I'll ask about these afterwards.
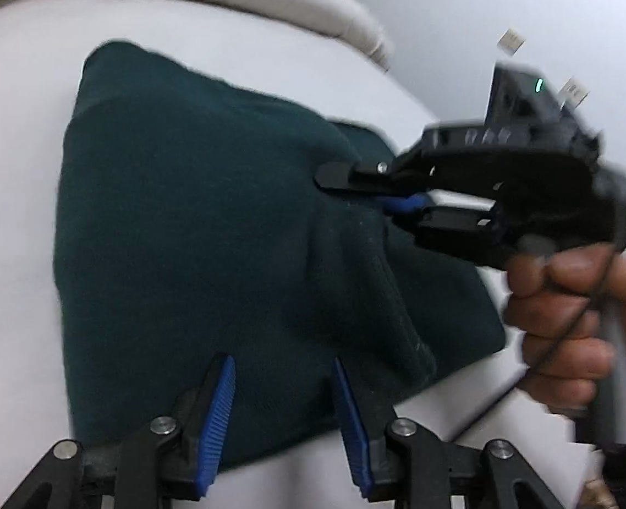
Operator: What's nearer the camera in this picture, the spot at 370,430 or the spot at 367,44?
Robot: That's the spot at 370,430.
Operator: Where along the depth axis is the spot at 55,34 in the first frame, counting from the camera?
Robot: Roughly 25.2 centimeters from the viewpoint.
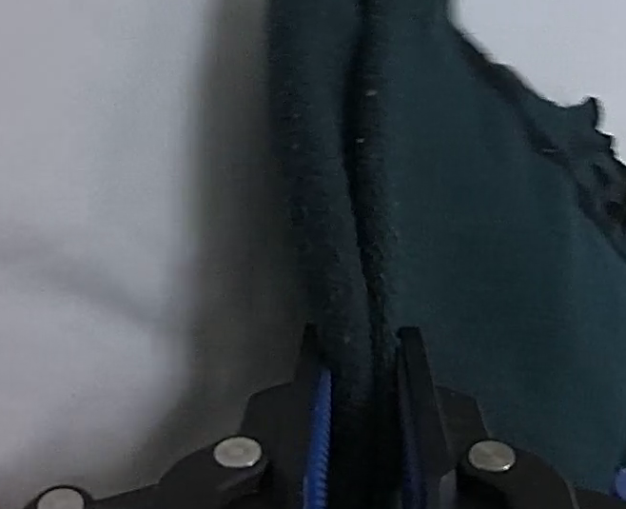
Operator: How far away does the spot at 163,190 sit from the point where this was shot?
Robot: It's about 14.1 centimeters away.
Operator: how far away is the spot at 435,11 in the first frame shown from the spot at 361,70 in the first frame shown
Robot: Around 114.6 centimeters, point to point.
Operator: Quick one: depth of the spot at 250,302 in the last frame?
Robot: The camera is 15.3 centimeters from the spot at 250,302 in the last frame.
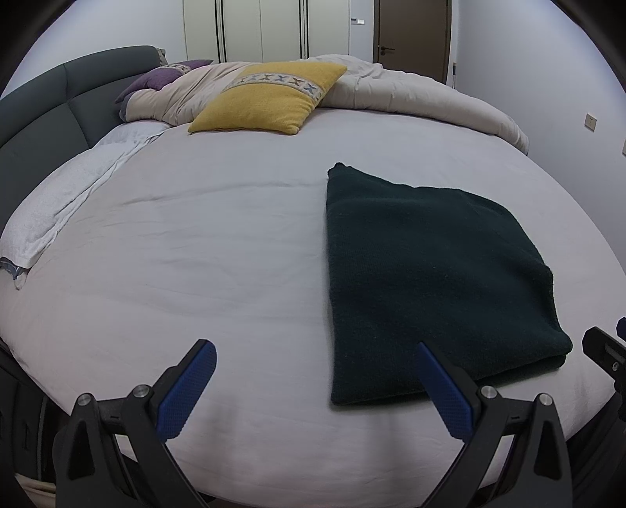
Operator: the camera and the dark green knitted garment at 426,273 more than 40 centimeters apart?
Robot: nope
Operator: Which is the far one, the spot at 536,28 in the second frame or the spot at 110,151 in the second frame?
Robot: Farther: the spot at 536,28 in the second frame
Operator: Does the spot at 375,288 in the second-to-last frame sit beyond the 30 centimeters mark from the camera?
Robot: nope
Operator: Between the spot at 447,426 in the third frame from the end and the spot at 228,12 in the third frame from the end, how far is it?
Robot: Somewhere around 71.5 centimeters.
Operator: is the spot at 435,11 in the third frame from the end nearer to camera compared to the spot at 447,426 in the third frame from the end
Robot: nope
